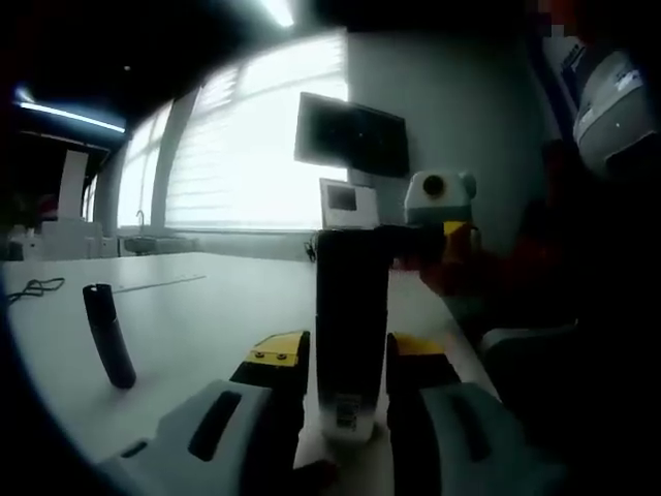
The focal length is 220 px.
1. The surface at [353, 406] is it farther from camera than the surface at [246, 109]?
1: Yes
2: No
2: No
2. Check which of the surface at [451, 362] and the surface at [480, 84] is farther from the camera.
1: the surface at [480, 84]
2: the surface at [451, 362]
1: the surface at [480, 84]
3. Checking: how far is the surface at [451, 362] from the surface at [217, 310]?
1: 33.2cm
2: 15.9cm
1: 33.2cm
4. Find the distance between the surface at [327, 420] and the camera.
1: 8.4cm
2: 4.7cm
1: 8.4cm
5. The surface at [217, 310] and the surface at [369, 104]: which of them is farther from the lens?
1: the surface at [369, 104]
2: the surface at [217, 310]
1: the surface at [369, 104]
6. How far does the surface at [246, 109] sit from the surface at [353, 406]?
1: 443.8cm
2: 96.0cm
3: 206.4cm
3: 206.4cm
